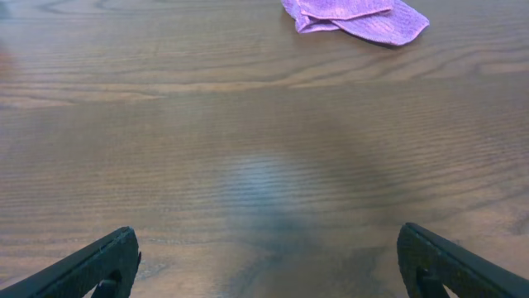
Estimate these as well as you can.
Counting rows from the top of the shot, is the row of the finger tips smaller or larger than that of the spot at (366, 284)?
Smaller.

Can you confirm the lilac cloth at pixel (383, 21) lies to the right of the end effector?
Yes.

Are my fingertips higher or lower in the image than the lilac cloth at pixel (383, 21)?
Lower.

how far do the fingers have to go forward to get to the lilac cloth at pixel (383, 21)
32.6 centimeters.

